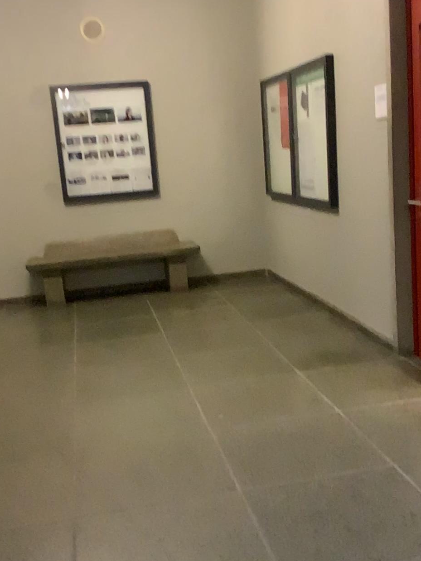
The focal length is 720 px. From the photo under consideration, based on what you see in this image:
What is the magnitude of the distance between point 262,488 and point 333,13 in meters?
3.45

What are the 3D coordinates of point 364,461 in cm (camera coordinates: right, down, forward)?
(66, 78, 309)

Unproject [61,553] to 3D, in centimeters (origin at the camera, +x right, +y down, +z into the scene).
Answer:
(-54, 98, 259)

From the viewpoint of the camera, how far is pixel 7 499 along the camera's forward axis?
3.03m

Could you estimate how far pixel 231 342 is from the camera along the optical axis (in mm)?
4982

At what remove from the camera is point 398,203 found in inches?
172

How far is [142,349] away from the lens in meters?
4.99

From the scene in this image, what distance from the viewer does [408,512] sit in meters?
2.66

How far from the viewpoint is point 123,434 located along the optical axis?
3602mm

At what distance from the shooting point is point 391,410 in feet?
11.8

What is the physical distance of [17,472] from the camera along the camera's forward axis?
327 cm

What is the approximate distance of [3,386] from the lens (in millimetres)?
4441

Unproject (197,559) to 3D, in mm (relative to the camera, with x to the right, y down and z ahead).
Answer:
(-45, 966, 2486)
